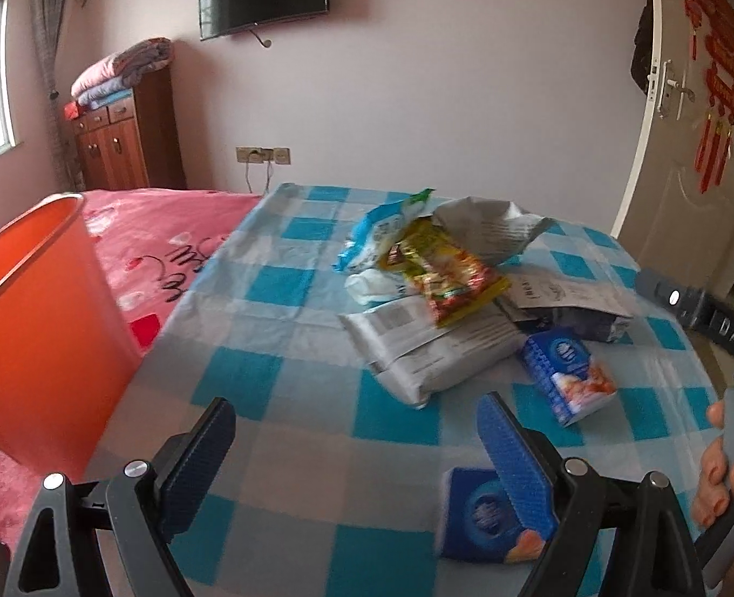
How far apart are the spot at x=230, y=44 and the spot at x=523, y=348 in real space, point to point?
Answer:
My estimate is 186.5 cm.
Say the depth of the spot at x=135, y=201.
Answer:
Looks like 74.0 cm.
Is the spot at x=205, y=57 nearer to the camera than the spot at x=523, y=348, or the other way round?
Answer:
That would be the spot at x=523, y=348.
camera to the spot at x=230, y=44 distance pls
Answer:
122.5 cm from the camera.
Which one is closer to the lens, the spot at x=210, y=216 or the spot at x=593, y=465, in this image?
Answer:
The spot at x=593, y=465, by the look of it.
